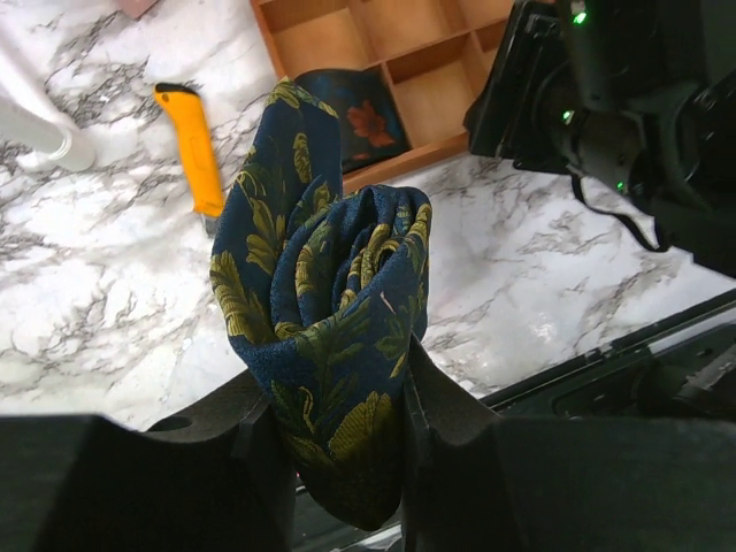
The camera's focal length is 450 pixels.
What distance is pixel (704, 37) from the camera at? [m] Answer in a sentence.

Relative to the camera, pixel (704, 37) sits at a depth of 0.157 m.

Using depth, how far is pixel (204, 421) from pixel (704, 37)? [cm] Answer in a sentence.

Pixel (204, 421) and pixel (704, 37) are 19.9 cm apart.

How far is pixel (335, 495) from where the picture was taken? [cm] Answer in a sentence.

In camera coordinates, pixel (335, 495) has a depth of 10.1 cm.

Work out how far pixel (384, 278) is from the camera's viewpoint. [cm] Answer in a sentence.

Pixel (384, 278) has a depth from the camera of 9.5 cm.

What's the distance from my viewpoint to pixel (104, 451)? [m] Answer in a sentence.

From the viewpoint of this photo, pixel (104, 451) is 0.037 m away.

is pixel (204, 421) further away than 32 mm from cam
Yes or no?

yes

